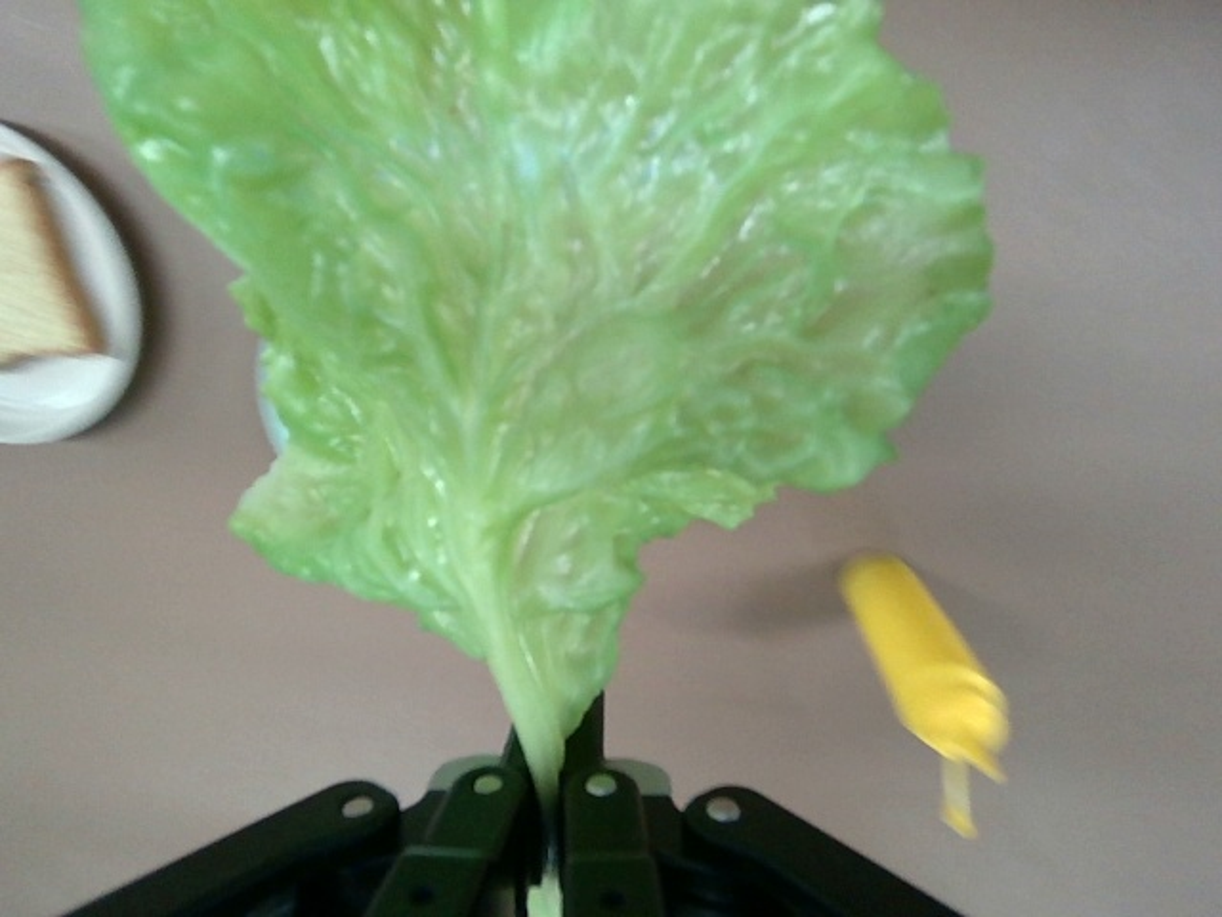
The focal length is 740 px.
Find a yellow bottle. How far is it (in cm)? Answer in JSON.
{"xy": [944, 696], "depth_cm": 37.0}
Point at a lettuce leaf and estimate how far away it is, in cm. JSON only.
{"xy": [604, 272], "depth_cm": 10.4}
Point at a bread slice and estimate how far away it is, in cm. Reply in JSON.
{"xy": [48, 319], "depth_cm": 44.2}
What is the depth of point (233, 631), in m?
0.548
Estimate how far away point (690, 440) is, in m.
0.114
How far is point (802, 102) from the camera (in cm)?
10.1
